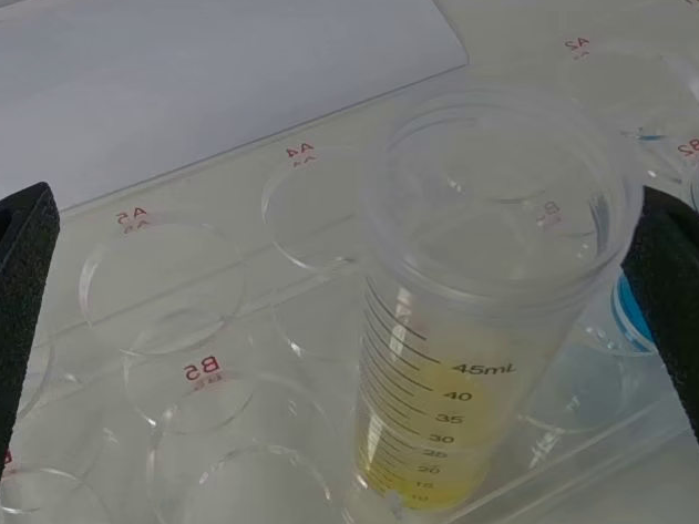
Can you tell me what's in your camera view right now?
A clear graduated tube with yellow contents stands between two dark gripper fingers, over a clear tray of round wells with red labels, with a white sheet behind it.
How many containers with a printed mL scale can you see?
Just one.
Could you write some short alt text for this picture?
A clear graduated tube held over a transparent tray with round wells.
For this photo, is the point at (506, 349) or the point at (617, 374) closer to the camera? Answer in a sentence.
It's the point at (506, 349).
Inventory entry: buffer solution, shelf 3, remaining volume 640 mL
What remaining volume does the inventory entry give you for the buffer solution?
The entry lists 640 mL remaining.
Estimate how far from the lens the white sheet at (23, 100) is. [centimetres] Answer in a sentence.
I'd say 24.8 centimeters.
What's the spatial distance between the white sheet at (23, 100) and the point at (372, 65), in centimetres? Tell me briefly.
12.9 centimeters
